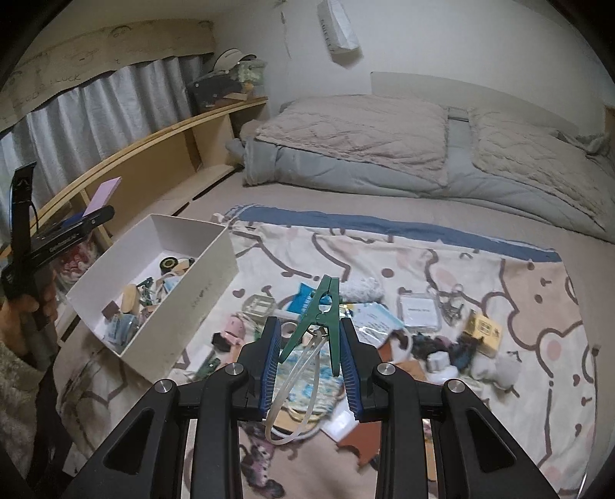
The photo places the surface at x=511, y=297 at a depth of 0.34m.
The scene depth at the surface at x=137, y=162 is 0.73m.
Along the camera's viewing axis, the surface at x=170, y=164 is 0.90m out.
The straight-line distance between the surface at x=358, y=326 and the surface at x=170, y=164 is 1.06m.
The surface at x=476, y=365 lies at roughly 0.25m from the camera.
